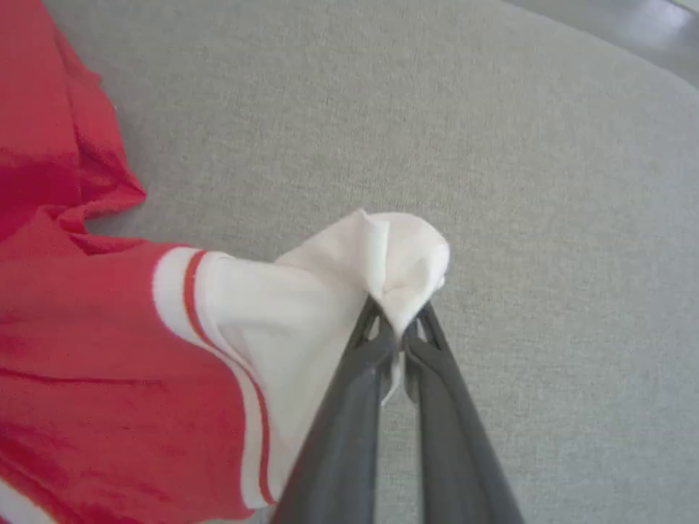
Tell me the distance from the viewpoint to the surface at column 92, row 225. (Unit: millimeters)
Answer:
187 millimetres
what is distance of the surface at column 683, row 359 to the camera
(Unit: millimeters)
Answer:
233 millimetres
Please report the distance between the lens and the surface at column 105, row 434. (Unit: millimeters)
Answer:
152 millimetres
